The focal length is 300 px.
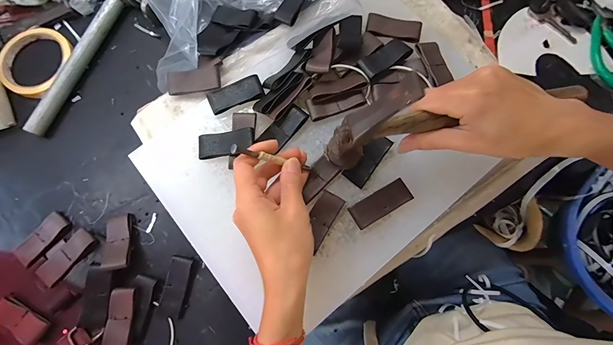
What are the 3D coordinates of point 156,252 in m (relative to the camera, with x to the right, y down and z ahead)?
(-0.172, 0.092, 0.350)

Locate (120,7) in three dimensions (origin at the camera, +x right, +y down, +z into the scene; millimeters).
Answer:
(-249, -222, 409)

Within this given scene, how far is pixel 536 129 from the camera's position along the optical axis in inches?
8.74

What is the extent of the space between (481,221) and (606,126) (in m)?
0.219

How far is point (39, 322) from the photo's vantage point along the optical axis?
12.97 inches

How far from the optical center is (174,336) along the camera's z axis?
32.8 cm

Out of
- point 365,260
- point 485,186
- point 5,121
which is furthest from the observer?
point 5,121

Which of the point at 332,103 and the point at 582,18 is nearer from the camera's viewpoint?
the point at 332,103

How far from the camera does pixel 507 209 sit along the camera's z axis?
0.434 metres

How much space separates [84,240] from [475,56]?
50.6 cm

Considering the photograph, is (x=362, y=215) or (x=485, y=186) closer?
(x=362, y=215)

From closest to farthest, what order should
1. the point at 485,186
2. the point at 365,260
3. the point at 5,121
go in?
1. the point at 365,260
2. the point at 485,186
3. the point at 5,121

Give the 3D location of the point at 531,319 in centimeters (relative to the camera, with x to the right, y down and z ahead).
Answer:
(27.3, 17.8, 36.9)

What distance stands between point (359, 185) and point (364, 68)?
0.420 ft

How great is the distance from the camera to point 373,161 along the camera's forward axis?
31.9 cm

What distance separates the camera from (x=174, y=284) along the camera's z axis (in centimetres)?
33.9

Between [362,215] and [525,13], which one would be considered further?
[525,13]

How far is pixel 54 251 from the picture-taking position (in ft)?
1.122

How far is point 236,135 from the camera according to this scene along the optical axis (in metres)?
0.320

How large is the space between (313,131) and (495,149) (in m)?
0.170

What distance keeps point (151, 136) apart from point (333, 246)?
0.797 ft

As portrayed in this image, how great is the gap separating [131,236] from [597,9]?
65.4 cm

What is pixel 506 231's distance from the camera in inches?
16.34
